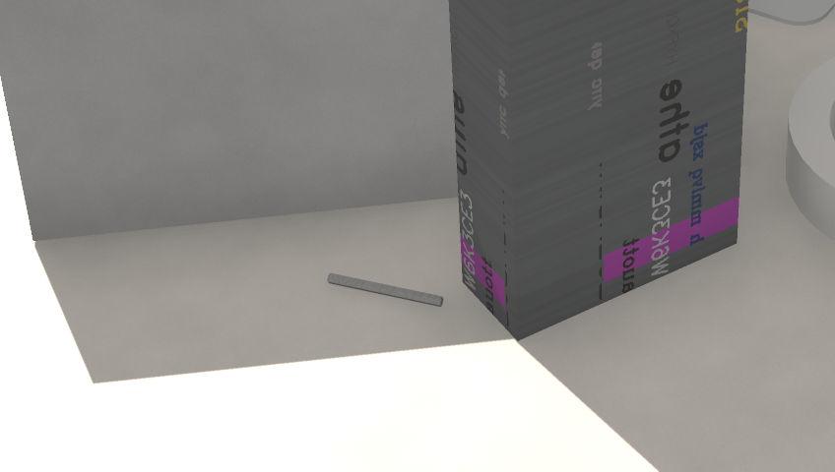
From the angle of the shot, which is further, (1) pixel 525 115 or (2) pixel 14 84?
(2) pixel 14 84

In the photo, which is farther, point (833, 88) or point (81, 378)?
point (833, 88)

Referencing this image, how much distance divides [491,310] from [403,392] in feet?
0.158

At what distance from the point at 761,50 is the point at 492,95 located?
212 millimetres

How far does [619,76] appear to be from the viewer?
0.809 metres

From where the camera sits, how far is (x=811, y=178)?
2.907ft

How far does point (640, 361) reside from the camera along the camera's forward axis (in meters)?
0.848

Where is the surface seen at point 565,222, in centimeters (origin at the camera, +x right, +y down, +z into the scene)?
(5.0, -0.4, 83.6)

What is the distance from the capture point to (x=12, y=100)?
2.842 feet

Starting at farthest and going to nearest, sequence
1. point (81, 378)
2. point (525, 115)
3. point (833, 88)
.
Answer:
1. point (833, 88)
2. point (81, 378)
3. point (525, 115)

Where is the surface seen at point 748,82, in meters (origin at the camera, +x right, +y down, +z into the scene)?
(0.128, -0.060, 0.963)

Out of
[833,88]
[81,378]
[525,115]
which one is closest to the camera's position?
[525,115]

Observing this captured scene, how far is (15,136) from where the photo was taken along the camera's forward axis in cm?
87.6

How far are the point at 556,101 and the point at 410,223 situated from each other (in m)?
0.125

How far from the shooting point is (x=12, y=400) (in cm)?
84.9

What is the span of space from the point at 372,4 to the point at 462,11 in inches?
2.65

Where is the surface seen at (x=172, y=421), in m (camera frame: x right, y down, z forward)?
(-0.082, 0.063, 0.837)

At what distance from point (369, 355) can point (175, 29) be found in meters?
0.131

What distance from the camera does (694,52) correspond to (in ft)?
2.695

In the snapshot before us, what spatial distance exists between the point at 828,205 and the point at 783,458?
11.4 centimetres

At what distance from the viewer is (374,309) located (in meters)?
0.875

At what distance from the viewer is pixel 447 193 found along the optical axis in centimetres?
91.4
